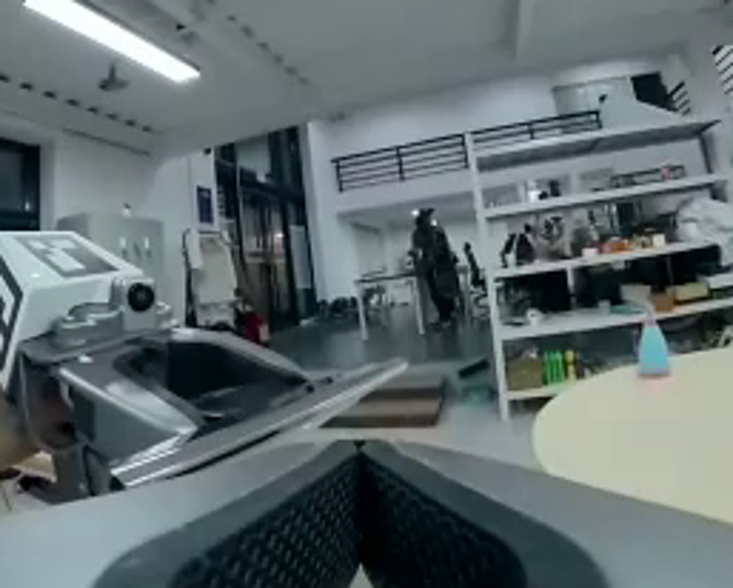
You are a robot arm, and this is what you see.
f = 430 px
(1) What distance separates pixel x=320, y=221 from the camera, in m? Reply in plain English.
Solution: I'd estimate 6.50 metres.
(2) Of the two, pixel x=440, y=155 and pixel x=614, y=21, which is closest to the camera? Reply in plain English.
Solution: Closer: pixel x=614, y=21
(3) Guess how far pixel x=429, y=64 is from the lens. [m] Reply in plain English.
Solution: That's 3.26 metres.
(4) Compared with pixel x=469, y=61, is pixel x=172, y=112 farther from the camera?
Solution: Yes.
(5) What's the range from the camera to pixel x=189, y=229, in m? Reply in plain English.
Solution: It's 4.40 metres away.
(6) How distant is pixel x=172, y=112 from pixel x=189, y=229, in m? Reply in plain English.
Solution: Best guess: 1.28 metres.
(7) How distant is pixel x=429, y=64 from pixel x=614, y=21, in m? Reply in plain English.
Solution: It comes to 1.60 metres.
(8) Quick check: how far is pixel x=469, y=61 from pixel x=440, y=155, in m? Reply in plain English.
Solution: Estimated: 3.13 metres.
